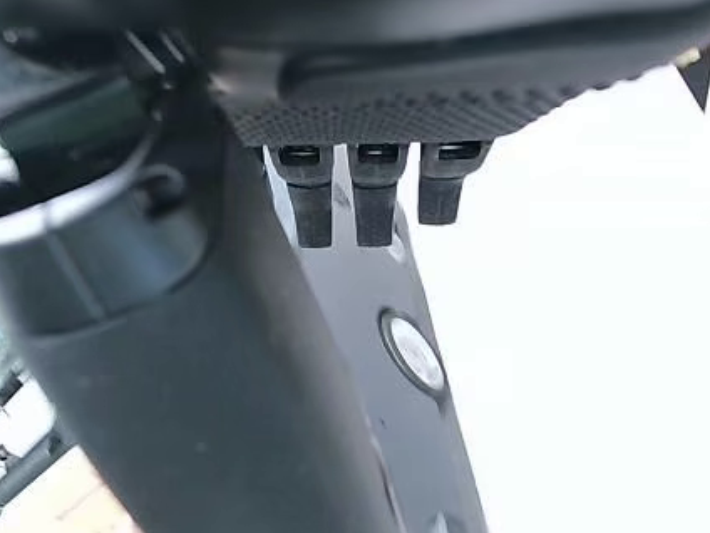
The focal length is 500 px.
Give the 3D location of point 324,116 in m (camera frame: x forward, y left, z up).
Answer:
(0.078, 0.005, 0.023)

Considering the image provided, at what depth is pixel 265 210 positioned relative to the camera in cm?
6.5

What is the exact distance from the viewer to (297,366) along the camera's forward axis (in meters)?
0.07

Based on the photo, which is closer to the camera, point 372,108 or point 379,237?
point 372,108

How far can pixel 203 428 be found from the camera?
6.2 cm

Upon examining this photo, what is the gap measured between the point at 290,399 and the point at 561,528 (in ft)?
2.42

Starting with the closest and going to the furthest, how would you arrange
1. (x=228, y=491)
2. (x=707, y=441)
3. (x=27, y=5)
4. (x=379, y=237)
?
1. (x=27, y=5)
2. (x=228, y=491)
3. (x=379, y=237)
4. (x=707, y=441)

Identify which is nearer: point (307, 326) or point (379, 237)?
point (307, 326)

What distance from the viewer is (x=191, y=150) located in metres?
0.06

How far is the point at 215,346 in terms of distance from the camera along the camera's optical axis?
59mm

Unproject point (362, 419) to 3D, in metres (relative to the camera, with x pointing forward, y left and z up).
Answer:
(0.082, -0.001, -0.025)

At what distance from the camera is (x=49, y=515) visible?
626mm

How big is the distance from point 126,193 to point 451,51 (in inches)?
1.43

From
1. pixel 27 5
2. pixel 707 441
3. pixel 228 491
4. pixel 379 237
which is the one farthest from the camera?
pixel 707 441

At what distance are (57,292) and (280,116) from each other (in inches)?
1.66

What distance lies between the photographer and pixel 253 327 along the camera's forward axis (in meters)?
0.06

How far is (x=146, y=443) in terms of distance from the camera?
0.201ft

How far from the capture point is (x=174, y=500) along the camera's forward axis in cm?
6.7

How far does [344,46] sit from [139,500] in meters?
0.06

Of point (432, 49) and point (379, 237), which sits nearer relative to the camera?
point (432, 49)

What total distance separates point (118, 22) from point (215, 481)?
0.183ft

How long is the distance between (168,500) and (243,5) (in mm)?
62

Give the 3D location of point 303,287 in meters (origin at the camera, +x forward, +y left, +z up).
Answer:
(0.071, 0.008, -0.003)
